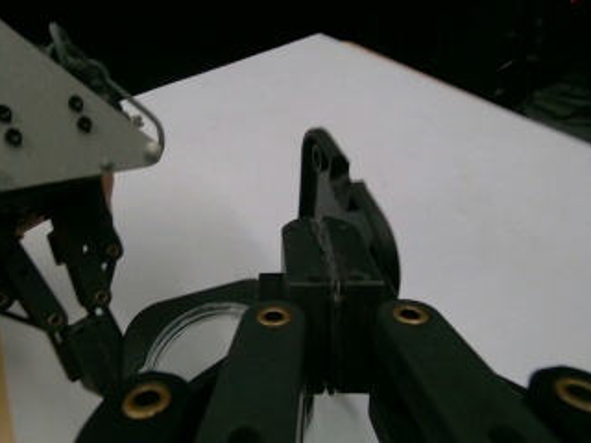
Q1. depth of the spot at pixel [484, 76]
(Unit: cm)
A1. Around 148.8 cm.

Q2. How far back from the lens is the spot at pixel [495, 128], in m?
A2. Approximately 0.412 m.

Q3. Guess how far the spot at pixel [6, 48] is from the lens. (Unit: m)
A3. It's 0.108 m away.

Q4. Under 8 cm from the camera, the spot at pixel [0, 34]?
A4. Nope

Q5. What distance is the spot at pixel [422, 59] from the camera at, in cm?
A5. 138.7 cm from the camera.

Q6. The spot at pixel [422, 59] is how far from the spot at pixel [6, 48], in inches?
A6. Estimated: 57.8 in.

